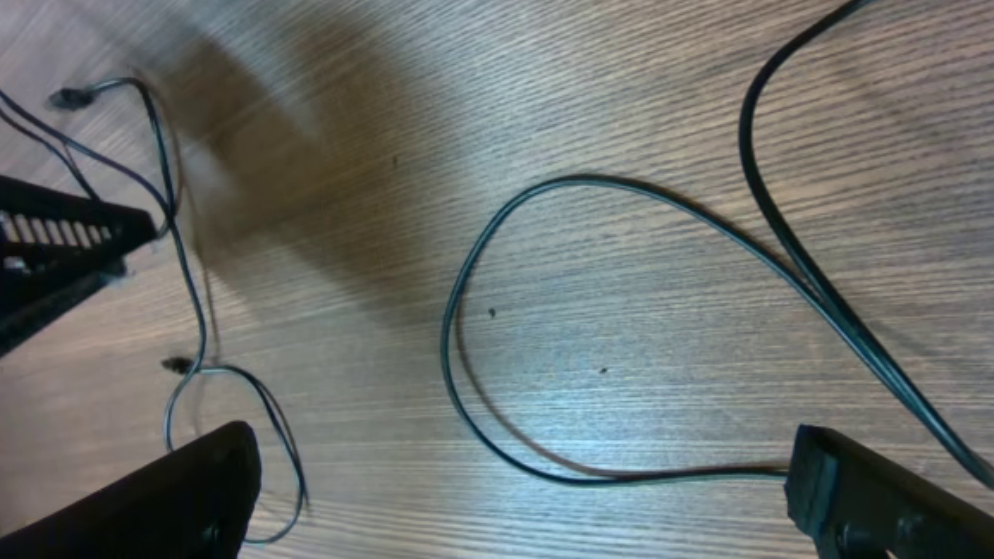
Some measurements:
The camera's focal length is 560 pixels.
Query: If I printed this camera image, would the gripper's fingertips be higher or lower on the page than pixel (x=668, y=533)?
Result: higher
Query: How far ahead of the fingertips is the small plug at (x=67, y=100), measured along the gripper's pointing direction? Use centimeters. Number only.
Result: 27
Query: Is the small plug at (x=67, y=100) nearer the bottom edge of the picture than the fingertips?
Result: no
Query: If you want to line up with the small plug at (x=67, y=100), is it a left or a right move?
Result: left
